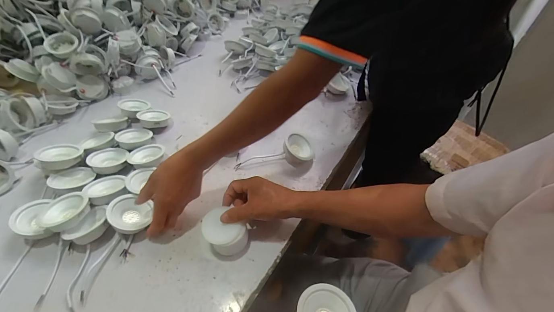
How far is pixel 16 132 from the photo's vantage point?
0.567 m

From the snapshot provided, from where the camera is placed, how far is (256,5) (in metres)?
1.169

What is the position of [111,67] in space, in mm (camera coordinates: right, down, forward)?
(-440, -233, 674)

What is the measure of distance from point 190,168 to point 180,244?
0.444 feet

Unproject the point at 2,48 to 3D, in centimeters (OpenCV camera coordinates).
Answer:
(-67.6, -26.5, 62.5)

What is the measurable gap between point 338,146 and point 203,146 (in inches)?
12.48

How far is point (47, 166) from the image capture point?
0.465 metres

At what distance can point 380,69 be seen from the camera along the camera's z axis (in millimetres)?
483

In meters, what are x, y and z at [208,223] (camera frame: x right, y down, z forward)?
(-0.105, 0.104, 0.390)

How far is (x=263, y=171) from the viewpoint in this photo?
1.719 ft

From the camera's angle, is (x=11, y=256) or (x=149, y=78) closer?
(x=11, y=256)

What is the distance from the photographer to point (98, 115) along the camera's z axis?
681mm

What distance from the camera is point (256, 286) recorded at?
1.244ft

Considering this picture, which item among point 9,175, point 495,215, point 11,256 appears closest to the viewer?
point 495,215

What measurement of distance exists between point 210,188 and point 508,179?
0.440m

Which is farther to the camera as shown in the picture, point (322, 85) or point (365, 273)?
point (365, 273)

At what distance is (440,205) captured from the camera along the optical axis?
1.097ft

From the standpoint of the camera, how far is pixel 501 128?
108.4 centimetres

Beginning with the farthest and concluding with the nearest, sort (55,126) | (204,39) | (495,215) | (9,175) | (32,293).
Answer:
(204,39) > (55,126) > (9,175) > (32,293) > (495,215)

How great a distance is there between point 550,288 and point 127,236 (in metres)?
0.511

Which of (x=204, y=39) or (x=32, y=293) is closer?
(x=32, y=293)

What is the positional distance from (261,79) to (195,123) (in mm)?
259

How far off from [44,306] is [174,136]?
1.182 ft
